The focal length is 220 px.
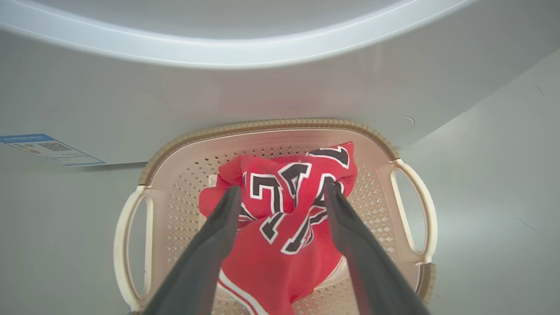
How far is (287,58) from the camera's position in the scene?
0.162 meters

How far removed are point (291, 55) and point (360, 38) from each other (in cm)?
5.0

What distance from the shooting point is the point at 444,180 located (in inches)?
15.37

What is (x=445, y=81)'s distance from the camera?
0.211 m

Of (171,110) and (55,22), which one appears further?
(171,110)

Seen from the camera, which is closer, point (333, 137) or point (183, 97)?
point (183, 97)

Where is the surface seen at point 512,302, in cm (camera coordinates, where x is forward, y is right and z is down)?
(32.7, 38.3, 24.9)

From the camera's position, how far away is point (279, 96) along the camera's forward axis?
0.203 metres

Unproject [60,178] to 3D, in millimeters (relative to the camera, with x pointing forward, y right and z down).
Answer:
(332, -358, 42)

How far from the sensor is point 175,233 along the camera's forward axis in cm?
24.3

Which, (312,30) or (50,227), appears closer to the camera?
(312,30)

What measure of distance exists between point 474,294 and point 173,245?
1.497 ft

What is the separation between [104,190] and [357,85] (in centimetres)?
39.5

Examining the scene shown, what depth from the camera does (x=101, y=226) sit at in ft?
1.034

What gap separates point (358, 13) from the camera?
0.470 feet

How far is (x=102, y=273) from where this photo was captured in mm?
295

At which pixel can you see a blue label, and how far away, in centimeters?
(48, 149), 25.1 centimeters

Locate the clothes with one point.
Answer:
[280,245]

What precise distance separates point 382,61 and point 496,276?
431mm
